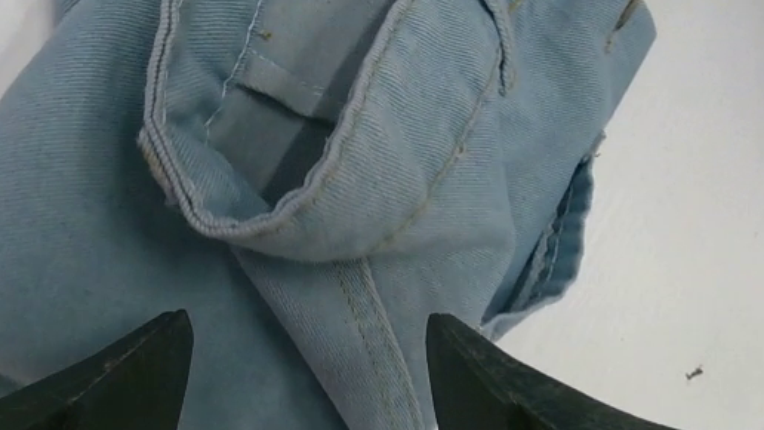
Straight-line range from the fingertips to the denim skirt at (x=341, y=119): 0.05 meters.
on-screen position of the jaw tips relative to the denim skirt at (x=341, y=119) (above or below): Below.
